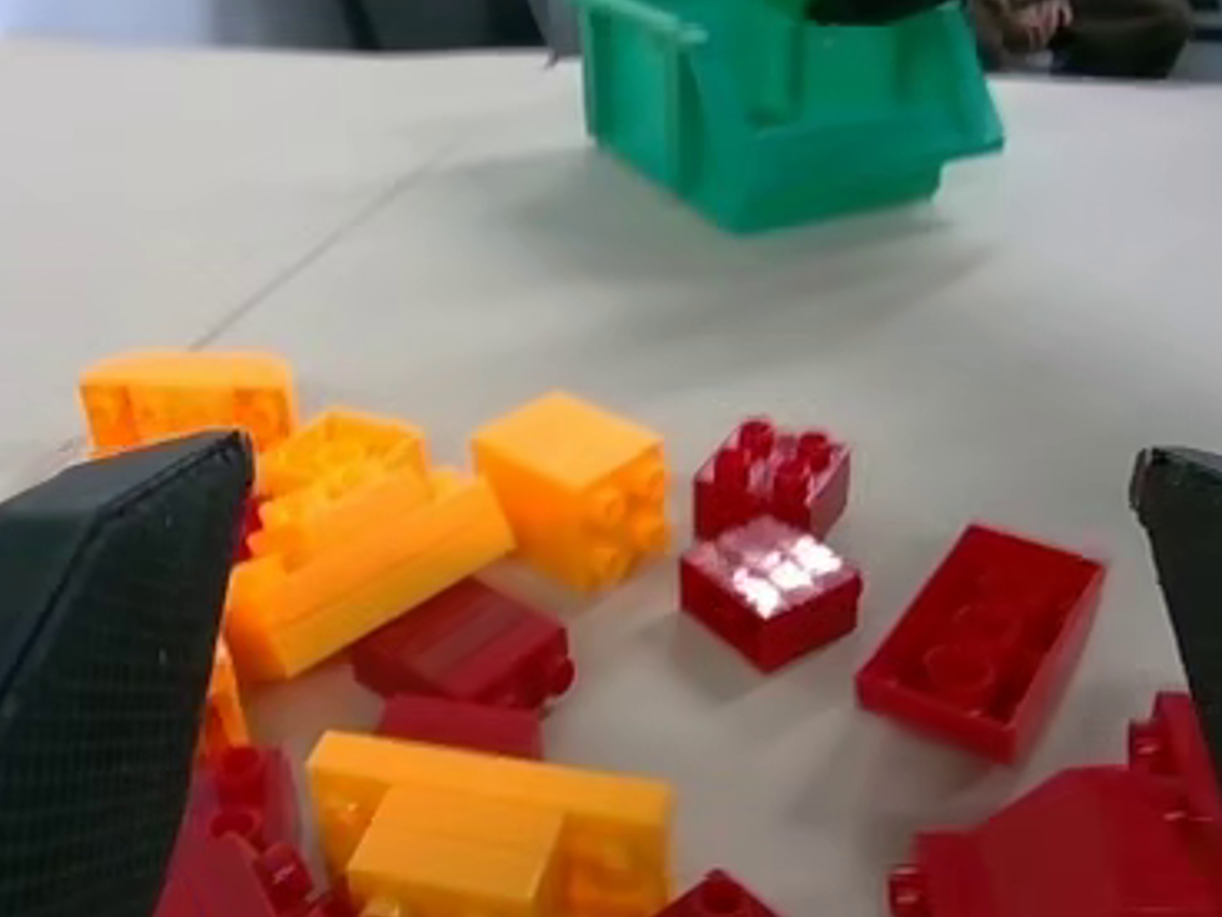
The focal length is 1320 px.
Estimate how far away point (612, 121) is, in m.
0.608
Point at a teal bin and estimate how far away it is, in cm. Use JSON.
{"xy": [755, 134], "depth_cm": 50.5}
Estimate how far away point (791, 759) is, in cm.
27.1
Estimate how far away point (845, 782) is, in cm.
26.4
